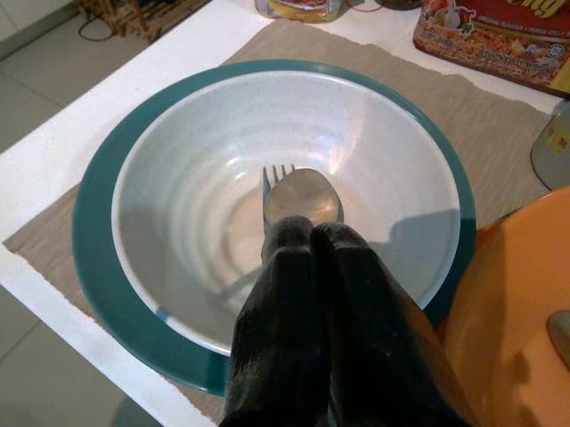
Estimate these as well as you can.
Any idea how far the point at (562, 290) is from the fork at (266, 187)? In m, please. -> 0.15
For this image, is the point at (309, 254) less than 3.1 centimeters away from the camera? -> no
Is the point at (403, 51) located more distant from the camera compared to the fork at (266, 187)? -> yes
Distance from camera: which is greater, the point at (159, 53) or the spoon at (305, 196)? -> point at (159, 53)
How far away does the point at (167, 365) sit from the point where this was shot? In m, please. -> 0.16
